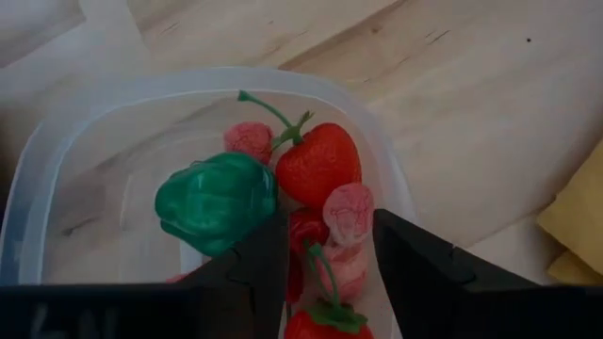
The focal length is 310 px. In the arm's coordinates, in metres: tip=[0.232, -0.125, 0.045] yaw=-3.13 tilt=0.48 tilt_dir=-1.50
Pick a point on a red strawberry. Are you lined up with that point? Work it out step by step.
Red strawberry: pixel (317, 164)
Going straight down, the gripper lands at: (330, 224)
Error right in the picture: about -0.005 m
Error up in the picture: about 0.024 m
Picture right, in the arm's axes = (cos(yaw), sin(yaw)) = (cos(-3.13), sin(-3.13)) = (-1.000, -0.012)
Picture up, in the arm's axes = (-sin(yaw), cos(yaw)) = (0.012, -1.000)
Move = error right * picture right + error up * picture up = -0.005 * (-1.000, -0.012) + 0.024 * (0.012, -1.000) = (0.005, -0.024) m
Target = tip + move = (0.232, -0.125) + (0.005, -0.024) = (0.237, -0.149) m
Distance to move = sqrt(0.005^2 + (-0.024)^2) = 0.025 m
Lined up (within 0.02 m)? 0.025 >= 0.02, so no
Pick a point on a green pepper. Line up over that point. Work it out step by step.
Green pepper: pixel (216, 200)
Going straight down, the gripper lands at: (330, 224)
Error right in the picture: about -0.045 m
Error up in the picture: about 0.010 m
Picture right, in the arm's axes = (cos(yaw), sin(yaw)) = (cos(-3.13), sin(-3.13)) = (-1.000, -0.012)
Picture up, in the arm's axes = (-sin(yaw), cos(yaw)) = (0.012, -1.000)
Move = error right * picture right + error up * picture up = -0.045 * (-1.000, -0.012) + 0.010 * (0.012, -1.000) = (0.045, -0.009) m
Target = tip + move = (0.232, -0.125) + (0.045, -0.009) = (0.277, -0.134) m
Distance to move = sqrt(0.045^2 + (-0.009)^2) = 0.046 m
Lined up before moving (within 0.02 m)? 0.046 >= 0.02, so no
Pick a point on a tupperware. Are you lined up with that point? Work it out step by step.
Tupperware: pixel (57, 161)
Going straight down, the gripper lands at: (330, 224)
Error right in the picture: about -0.165 m
Error up in the picture: about 0.037 m
Picture right, in the arm's axes = (cos(yaw), sin(yaw)) = (cos(-3.13), sin(-3.13)) = (-1.000, -0.012)
Picture up, in the arm's axes = (-sin(yaw), cos(yaw)) = (0.012, -1.000)
Move = error right * picture right + error up * picture up = -0.165 * (-1.000, -0.012) + 0.037 * (0.012, -1.000) = (0.165, -0.035) m
Target = tip + move = (0.232, -0.125) + (0.165, -0.035) = (0.397, -0.160) m
Distance to move = sqrt(0.165^2 + (-0.035)^2) = 0.169 m
Lined up (within 0.02 m)? 0.169 >= 0.02, so no
